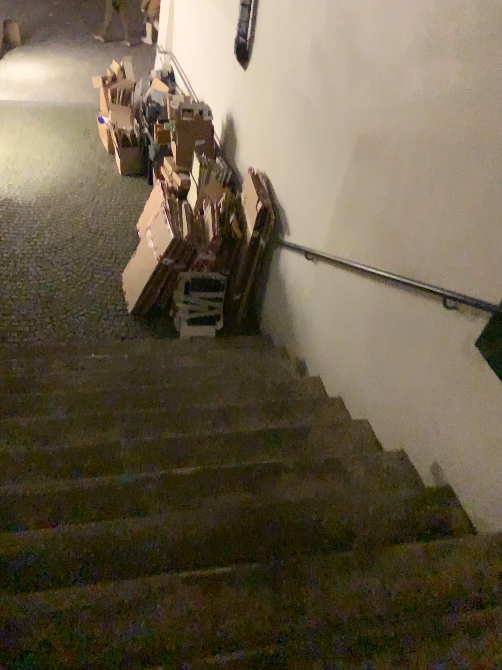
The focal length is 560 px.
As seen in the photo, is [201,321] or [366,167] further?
[201,321]

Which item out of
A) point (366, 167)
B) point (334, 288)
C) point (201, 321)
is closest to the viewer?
point (366, 167)

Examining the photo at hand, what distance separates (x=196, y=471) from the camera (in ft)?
8.50

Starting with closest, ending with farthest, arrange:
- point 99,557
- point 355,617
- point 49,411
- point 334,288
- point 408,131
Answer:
point 355,617 → point 99,557 → point 408,131 → point 49,411 → point 334,288

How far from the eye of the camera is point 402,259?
105 inches

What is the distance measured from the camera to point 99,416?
313cm

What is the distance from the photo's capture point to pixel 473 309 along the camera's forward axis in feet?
7.23

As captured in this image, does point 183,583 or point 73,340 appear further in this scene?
point 73,340

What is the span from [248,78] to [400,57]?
2.40 metres

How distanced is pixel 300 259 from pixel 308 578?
241 cm

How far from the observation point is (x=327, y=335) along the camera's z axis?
357 cm

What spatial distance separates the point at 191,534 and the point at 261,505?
0.34 metres

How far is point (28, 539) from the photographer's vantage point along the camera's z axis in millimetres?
1981

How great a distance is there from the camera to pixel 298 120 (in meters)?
3.75

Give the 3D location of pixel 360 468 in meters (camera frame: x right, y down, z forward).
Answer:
(0.53, 0.68, 2.68)

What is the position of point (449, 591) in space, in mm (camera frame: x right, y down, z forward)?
(679, 896, 1891)

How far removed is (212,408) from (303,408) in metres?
0.57

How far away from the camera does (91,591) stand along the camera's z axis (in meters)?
1.74

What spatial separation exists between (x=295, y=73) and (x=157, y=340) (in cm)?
227

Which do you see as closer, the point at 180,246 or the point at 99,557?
the point at 99,557

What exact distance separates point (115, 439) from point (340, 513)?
1.23 m

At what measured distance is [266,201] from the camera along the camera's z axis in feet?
14.3

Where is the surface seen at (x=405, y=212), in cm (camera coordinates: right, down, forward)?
(73, -55, 262)
